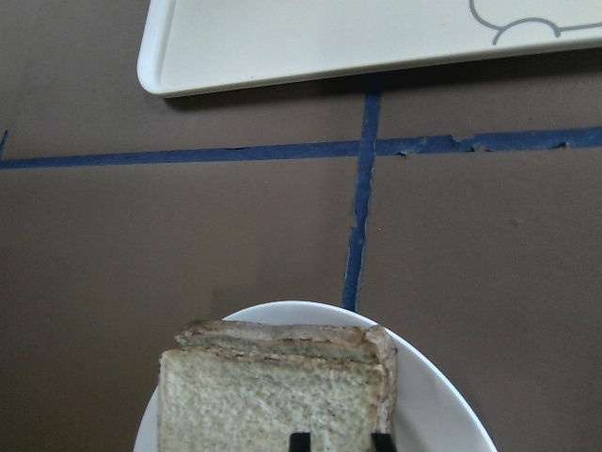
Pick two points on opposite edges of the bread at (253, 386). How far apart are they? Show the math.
Real span ≈ 11.6 cm
Edge pixels: (159, 386), (395, 386)
Apparent span = 395 - 159 = 236 px
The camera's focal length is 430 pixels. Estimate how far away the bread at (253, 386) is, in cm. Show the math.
Distance from the camera = focal length × real span / apparent span = 430 × 11.6 / 236 = 21.1 cm
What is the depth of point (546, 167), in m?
0.210
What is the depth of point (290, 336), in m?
0.201
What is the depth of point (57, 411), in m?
0.331
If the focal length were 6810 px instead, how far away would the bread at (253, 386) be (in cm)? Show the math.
Distance from the camera = focal length × real span / apparent span = 6810 × 11.6 / 236 = 334.7 cm
